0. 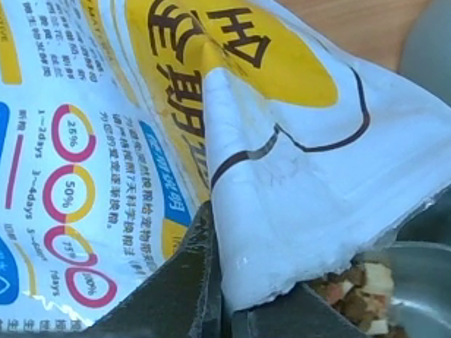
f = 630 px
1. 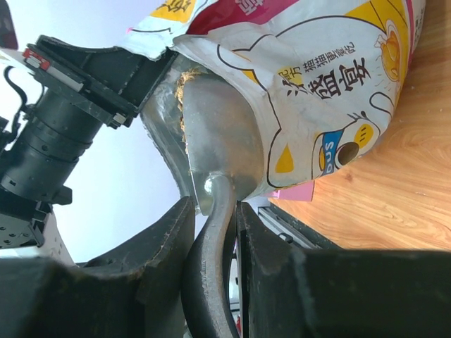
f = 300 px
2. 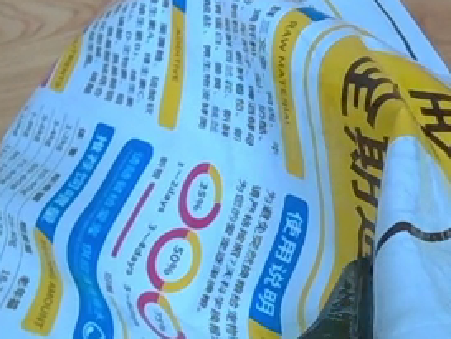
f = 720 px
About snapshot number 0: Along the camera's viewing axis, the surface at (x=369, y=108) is 15 centimetres out.
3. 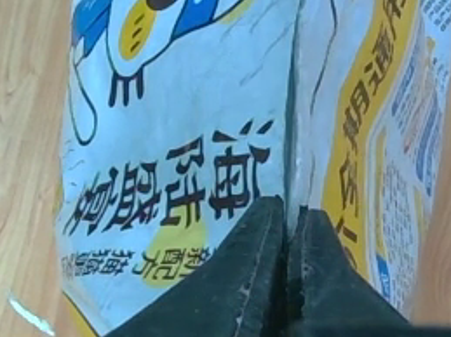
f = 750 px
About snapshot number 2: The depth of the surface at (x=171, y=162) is 20 centimetres.
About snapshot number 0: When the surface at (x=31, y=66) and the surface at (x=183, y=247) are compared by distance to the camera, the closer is the surface at (x=183, y=247).
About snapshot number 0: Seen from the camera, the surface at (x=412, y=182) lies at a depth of 14 centimetres.
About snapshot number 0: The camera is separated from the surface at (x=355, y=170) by 13 centimetres.
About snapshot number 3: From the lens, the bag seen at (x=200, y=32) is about 22 centimetres away.
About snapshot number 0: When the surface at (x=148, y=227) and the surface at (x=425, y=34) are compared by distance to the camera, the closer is the surface at (x=148, y=227).
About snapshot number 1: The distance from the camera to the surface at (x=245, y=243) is 9 centimetres.
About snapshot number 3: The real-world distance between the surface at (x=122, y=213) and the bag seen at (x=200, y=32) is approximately 6 centimetres.
